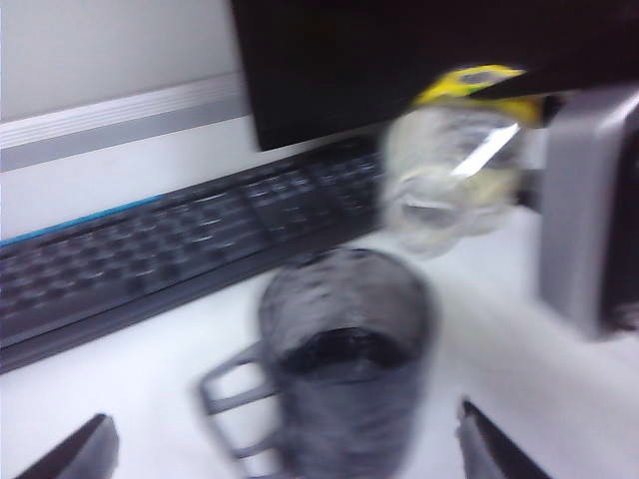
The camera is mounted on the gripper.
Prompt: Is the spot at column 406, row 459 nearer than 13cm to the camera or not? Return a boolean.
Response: false

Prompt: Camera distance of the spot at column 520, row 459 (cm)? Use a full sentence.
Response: From the lens, the spot at column 520, row 459 is about 7.8cm away.

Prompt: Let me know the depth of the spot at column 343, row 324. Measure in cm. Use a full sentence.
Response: The picture puts the spot at column 343, row 324 at a depth of 24.5cm.

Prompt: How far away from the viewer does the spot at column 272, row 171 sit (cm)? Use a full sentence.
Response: The picture puts the spot at column 272, row 171 at a depth of 42.7cm.

